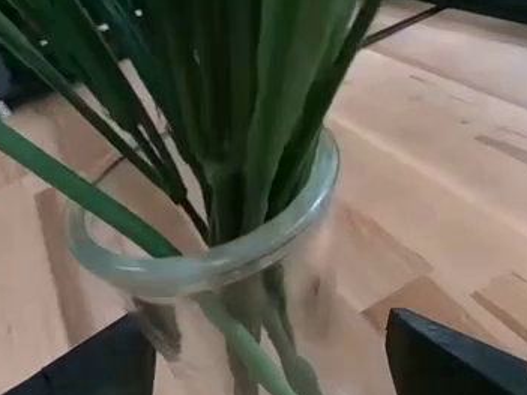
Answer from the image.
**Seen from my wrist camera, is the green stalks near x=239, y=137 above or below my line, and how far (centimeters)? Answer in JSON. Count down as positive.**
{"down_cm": -4.4}

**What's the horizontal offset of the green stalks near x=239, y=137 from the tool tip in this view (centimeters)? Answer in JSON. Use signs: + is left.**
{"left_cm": 0.9}

